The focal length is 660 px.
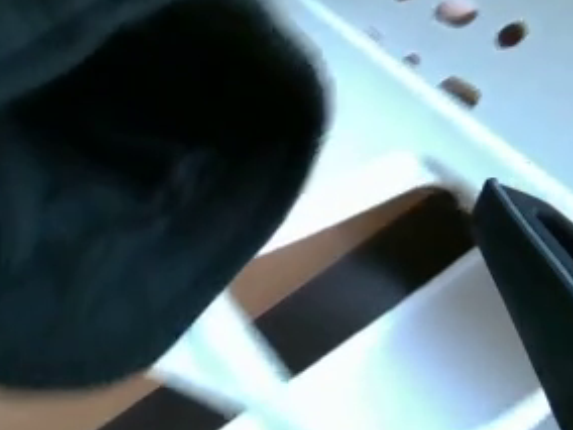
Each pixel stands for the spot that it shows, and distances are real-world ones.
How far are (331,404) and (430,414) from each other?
0.304 feet

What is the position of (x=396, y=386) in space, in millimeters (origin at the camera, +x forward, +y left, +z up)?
(648, -104, -166)

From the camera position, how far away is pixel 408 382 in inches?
25.54

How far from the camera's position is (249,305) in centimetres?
73.0

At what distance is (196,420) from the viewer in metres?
0.67

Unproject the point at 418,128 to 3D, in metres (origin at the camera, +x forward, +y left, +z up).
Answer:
(0.303, -0.057, 0.038)

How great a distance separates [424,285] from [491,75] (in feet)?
1.45

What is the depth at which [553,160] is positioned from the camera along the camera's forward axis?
27.2 cm

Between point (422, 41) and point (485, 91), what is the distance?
0.05m

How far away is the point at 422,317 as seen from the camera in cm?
69.3

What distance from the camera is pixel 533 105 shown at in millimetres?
286

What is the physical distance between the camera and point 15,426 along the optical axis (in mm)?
630

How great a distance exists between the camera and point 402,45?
33.4cm

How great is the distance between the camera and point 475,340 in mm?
661

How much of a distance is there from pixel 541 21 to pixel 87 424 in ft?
1.91

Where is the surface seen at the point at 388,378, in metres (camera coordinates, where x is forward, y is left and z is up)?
(0.657, -0.097, -0.160)
